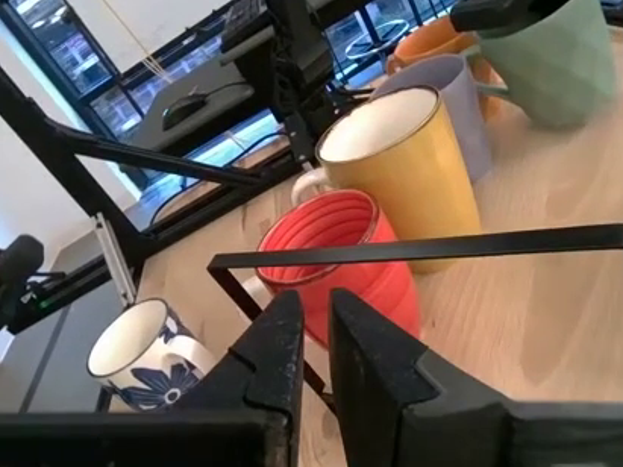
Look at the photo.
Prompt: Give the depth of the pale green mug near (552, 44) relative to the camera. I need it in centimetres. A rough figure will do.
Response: 38 centimetres or so.

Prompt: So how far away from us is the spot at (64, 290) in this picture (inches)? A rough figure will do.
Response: Close to 32 inches.

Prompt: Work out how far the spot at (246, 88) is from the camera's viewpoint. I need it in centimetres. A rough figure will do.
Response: I'd estimate 105 centimetres.

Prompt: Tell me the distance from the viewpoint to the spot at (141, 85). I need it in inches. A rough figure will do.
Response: The depth is 125 inches.

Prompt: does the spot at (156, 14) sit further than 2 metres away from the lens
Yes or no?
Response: yes

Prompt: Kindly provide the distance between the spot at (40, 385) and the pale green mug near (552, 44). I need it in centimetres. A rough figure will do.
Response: Straight line: 274 centimetres.

